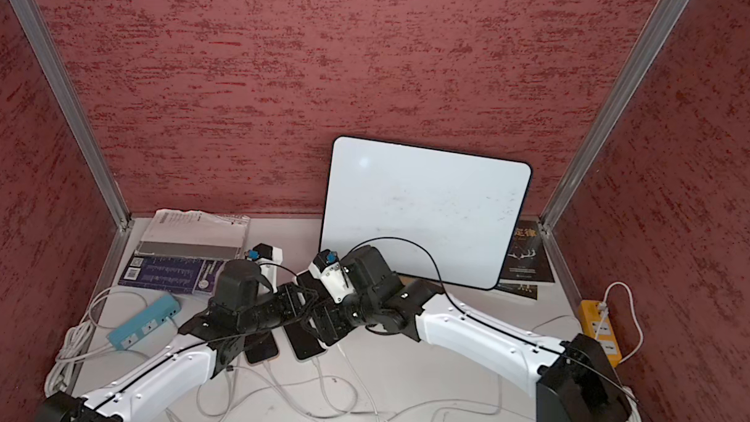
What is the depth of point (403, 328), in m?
0.639
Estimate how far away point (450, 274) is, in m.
1.009
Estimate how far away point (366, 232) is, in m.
1.014
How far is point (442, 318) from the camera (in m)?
0.589
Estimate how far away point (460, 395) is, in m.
0.912
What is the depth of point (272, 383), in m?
0.932
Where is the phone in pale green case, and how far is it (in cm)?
(310, 345), 82.2 cm
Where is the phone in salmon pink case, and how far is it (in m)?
(257, 353), 0.964 m
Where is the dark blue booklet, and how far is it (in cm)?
(166, 274), 107.6 cm
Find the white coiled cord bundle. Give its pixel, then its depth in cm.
(79, 341), 99.0 cm
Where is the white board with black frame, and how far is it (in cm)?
(449, 217), 97.0 cm
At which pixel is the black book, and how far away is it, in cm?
(526, 259), 111.8 cm
